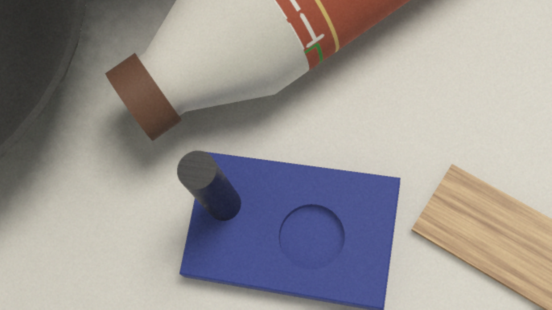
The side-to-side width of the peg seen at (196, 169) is 1.3 centimetres.
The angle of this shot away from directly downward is 18°.
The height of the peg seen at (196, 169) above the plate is 4.6 centimetres.
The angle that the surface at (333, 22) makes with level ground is 64°.
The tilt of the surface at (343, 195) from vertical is 90°.
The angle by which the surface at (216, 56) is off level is 41°.
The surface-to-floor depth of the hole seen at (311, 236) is 0.3 centimetres.
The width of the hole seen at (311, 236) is 2.3 centimetres.
